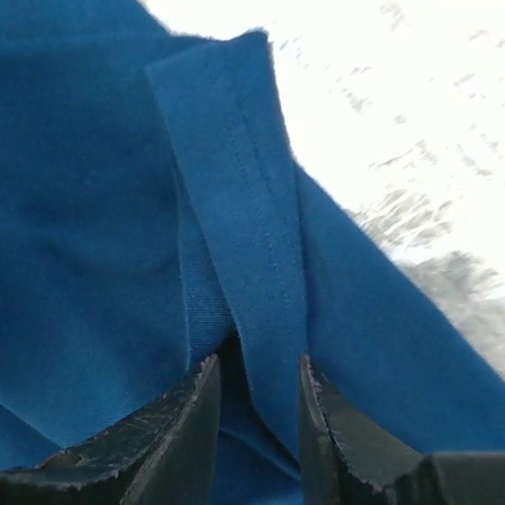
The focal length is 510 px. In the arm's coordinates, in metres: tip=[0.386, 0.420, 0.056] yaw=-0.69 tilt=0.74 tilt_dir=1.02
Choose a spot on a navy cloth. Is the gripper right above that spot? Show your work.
Navy cloth: at (85, 205)
Going straight down, the gripper lands at: (256, 368)
Gap right in the image ≈ -0.063 m
Gap up in the image ≈ 0.049 m
Image right, in the arm's axes = (cos(yaw), sin(yaw)) = (cos(-0.69), sin(-0.69)) = (0.771, -0.637)
Image up, in the arm's axes = (-sin(yaw), cos(yaw)) = (0.637, 0.771)
Move = gap right × image right + gap up × image up = -0.063 × (0.771, -0.637) + 0.049 × (0.637, 0.771) = (-0.017, 0.078) m
New position = tip + move = (0.386, 0.420) + (-0.017, 0.078) = (0.369, 0.498) m
Length of the move = √((-0.017)² + 0.078²) = 0.080 m
Lined up (within 0.02 m)? 0.080 ≥ 0.02, so no
